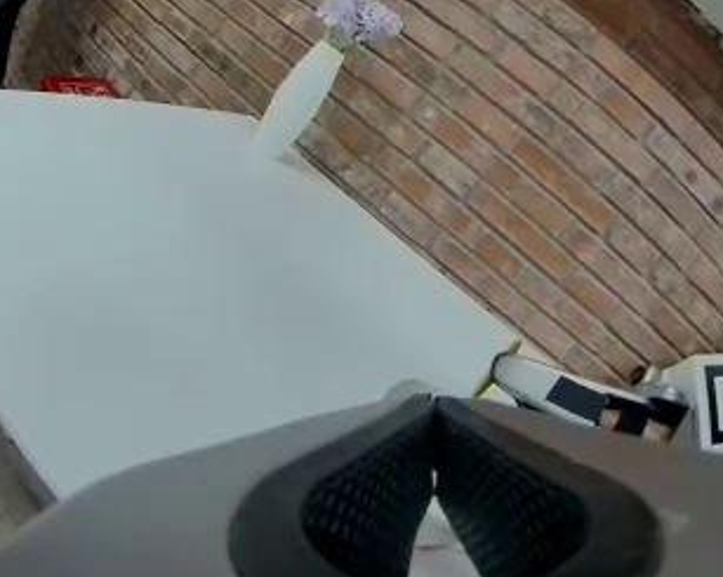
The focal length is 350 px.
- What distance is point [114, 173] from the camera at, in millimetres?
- approx. 345 millimetres
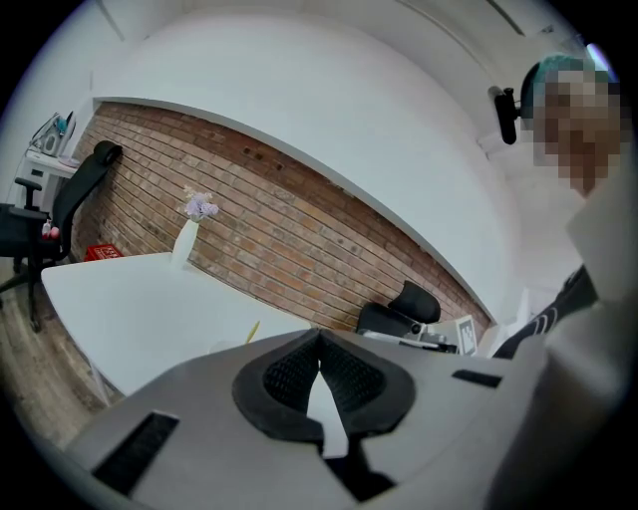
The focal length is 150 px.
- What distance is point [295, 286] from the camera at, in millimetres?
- approx. 743 millimetres
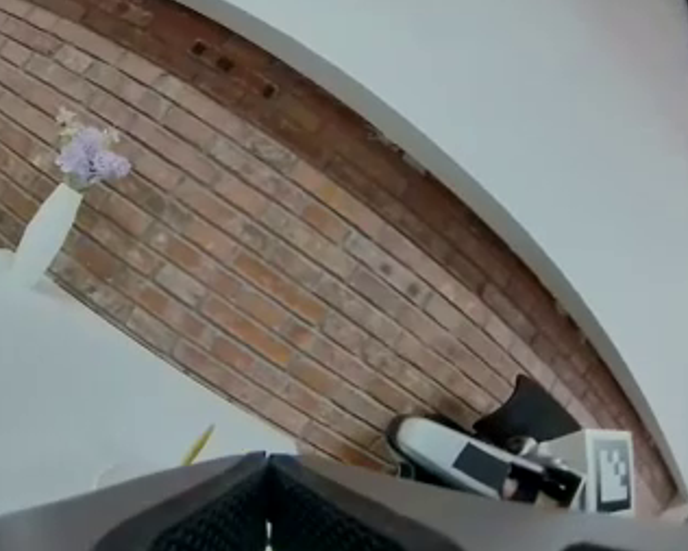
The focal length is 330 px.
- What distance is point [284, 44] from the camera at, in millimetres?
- approx. 588 millimetres
